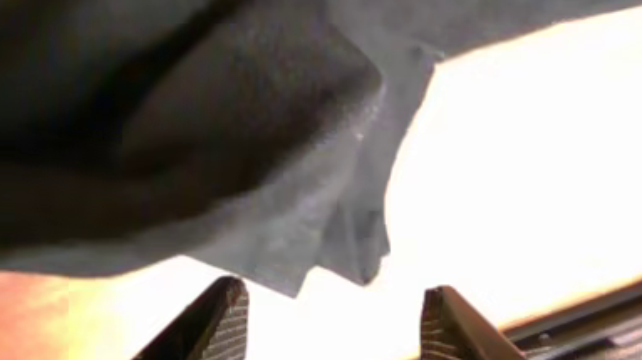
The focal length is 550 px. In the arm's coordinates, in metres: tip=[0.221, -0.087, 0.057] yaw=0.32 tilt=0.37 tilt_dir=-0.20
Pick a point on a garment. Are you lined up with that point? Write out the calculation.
Garment: pixel (141, 4)
Where the gripper would land: (279, 155)
Error right in the picture ≈ -0.025 m
Error up in the picture ≈ 0.030 m
Picture right, in the arm's axes = (cos(yaw), sin(yaw)) = (cos(0.32), sin(0.32)) = (0.949, 0.315)
Picture up, in the arm's axes = (-sin(yaw), cos(yaw)) = (-0.315, 0.949)
Move = error right × picture right + error up × picture up = -0.025 × (0.949, 0.315) + 0.030 × (-0.315, 0.949) = (-0.033, 0.021) m
New position = tip + move = (0.221, -0.087) + (-0.033, 0.021) = (0.188, -0.066) m
Length of the move = √((-0.033)² + 0.021²) = 0.039 m
Lined up (within 0.02 m)? 0.039 ≥ 0.02, so no
